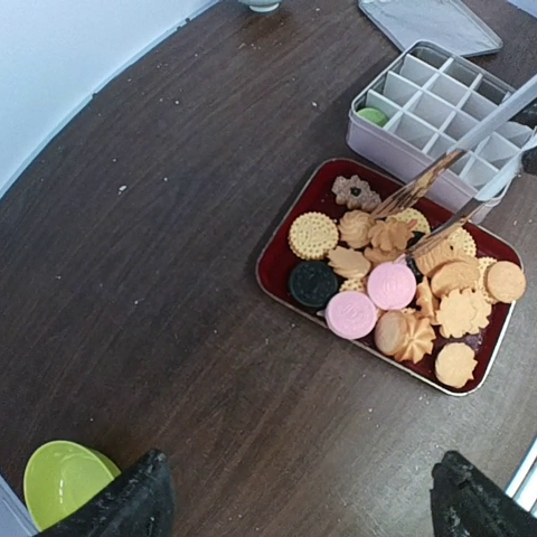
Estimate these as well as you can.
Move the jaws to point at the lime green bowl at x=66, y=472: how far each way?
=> Left by 230mm / down by 204mm.
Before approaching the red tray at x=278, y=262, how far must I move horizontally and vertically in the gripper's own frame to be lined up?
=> Left by 23mm / down by 46mm.
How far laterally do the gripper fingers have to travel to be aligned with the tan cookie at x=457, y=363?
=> Right by 141mm.
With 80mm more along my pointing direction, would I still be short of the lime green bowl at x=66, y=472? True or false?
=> True.
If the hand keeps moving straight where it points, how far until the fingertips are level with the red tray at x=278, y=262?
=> 272mm.
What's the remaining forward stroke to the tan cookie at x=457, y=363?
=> 196mm.
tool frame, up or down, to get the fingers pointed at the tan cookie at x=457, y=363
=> Down.
